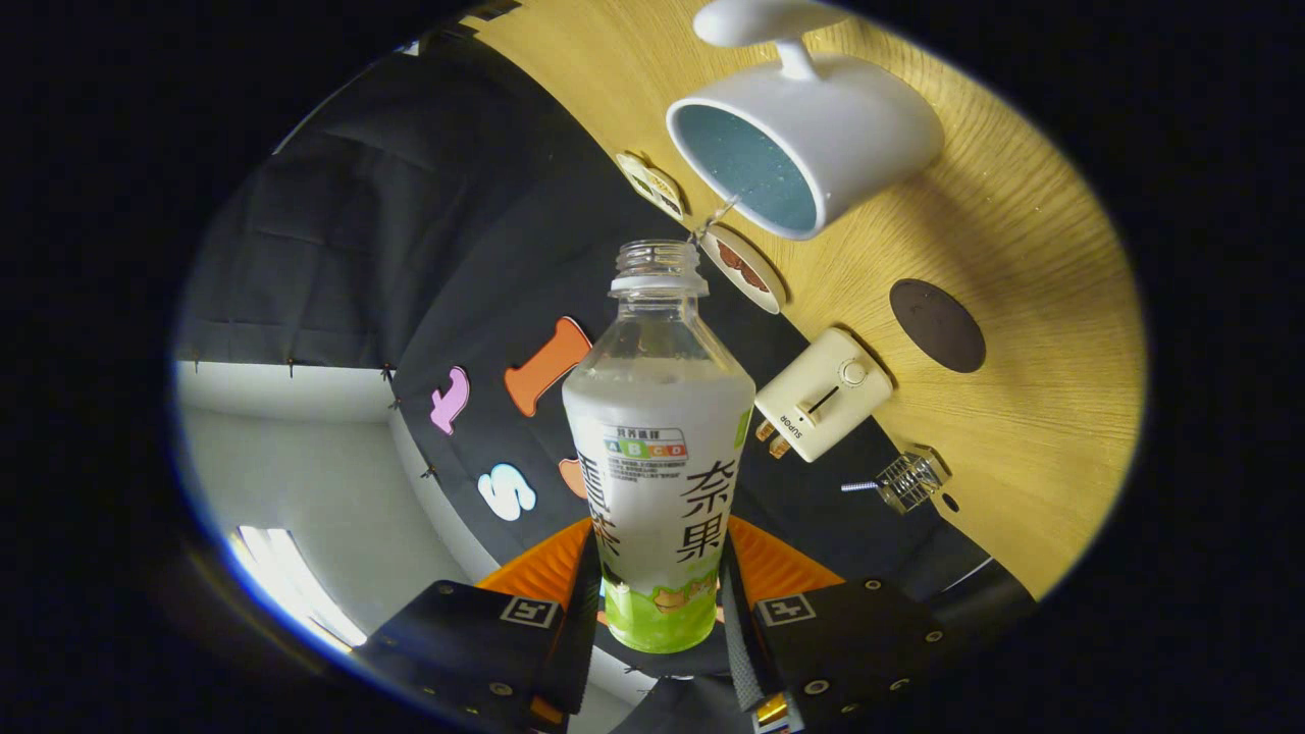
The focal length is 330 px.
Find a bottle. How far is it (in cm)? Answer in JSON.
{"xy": [659, 390], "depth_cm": 8.0}
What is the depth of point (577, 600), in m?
0.08
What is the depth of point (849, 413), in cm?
34.4
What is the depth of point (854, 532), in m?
0.59
